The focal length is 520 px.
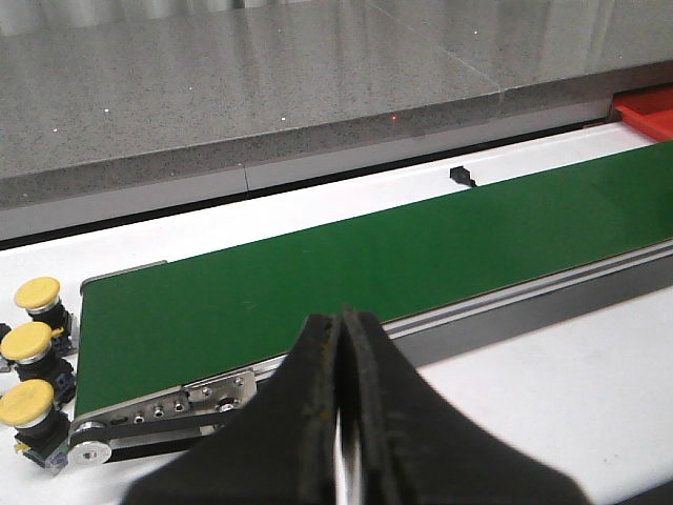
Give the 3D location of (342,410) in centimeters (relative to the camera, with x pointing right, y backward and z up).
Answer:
(0.1, -10.7, -3.7)

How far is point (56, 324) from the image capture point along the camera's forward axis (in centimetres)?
48.7

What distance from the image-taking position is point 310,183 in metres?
0.74

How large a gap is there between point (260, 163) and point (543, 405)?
44.2 cm

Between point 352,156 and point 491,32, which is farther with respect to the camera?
point 491,32

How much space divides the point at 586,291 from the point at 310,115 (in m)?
0.40

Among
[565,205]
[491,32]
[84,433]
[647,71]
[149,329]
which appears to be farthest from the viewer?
[491,32]

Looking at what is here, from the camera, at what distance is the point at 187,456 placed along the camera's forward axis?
2.41 inches

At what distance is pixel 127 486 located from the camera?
0.40 metres

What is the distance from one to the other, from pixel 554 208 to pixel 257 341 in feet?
1.12

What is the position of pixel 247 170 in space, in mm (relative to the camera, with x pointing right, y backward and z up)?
(-120, -694, 81)

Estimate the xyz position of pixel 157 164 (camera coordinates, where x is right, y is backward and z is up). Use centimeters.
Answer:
(-22.3, -64.4, 8.2)

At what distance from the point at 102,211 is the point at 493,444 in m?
0.68

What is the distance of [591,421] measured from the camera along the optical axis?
427 millimetres

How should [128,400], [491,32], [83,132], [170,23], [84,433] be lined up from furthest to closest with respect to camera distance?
[170,23] > [491,32] > [83,132] > [128,400] > [84,433]

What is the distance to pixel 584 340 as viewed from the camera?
49.7 cm

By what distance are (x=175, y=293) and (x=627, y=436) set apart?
15.57 inches

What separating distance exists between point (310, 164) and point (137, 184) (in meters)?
0.23

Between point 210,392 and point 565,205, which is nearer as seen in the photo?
point 210,392

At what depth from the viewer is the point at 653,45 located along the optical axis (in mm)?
835

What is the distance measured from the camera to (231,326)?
43.3 cm

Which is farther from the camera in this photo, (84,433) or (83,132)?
(83,132)

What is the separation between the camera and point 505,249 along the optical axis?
496 mm
